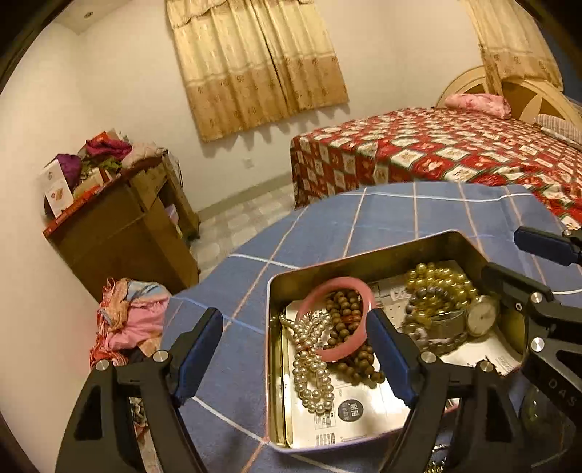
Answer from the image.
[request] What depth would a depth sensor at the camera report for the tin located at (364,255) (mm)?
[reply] 196
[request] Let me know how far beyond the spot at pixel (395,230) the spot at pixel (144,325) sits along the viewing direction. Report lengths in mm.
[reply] 502
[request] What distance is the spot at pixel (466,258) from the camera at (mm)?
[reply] 176
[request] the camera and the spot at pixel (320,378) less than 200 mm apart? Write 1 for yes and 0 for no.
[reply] 1
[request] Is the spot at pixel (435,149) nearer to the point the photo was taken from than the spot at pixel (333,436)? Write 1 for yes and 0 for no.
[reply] 0
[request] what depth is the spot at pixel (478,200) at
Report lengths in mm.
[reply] 264
